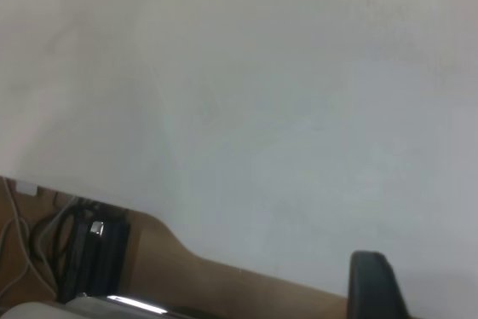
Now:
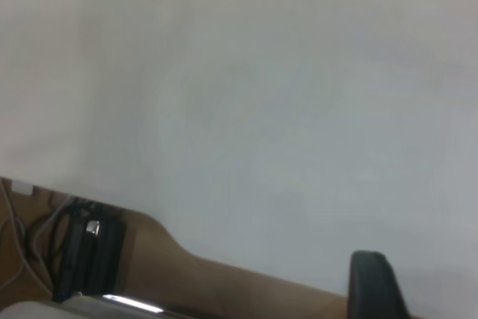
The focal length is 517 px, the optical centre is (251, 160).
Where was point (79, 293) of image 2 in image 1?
[83, 294]
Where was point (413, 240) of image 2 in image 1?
[416, 242]
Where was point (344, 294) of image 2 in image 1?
[345, 295]
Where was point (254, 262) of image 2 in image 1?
[256, 263]
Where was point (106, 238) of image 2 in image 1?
[111, 239]
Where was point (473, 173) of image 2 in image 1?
[475, 175]
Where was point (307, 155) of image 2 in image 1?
[309, 157]
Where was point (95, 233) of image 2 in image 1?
[100, 233]
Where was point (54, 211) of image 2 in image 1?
[58, 212]
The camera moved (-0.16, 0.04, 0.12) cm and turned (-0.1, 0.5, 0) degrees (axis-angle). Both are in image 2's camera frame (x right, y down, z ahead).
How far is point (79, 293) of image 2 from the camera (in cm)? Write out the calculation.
Match in image 1: (83, 294)
Lens distortion: small
With the camera's turn undone = (83, 294) rotated by (0.1, -0.5, 0) degrees = (78, 293)
Parallax in x = 78 - 79 = -1 px, too small to triangulate
Estimated depth: about 130.4 cm
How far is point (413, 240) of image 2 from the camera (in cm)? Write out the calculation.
Match in image 1: (416, 242)
Lens distortion: small
With the camera's turn undone = (416, 242) rotated by (0.1, -0.5, 0) degrees = (411, 241)
Parallax in x = 411 - 413 = -2 px, too small to triangulate
Estimated depth: about 43.6 cm
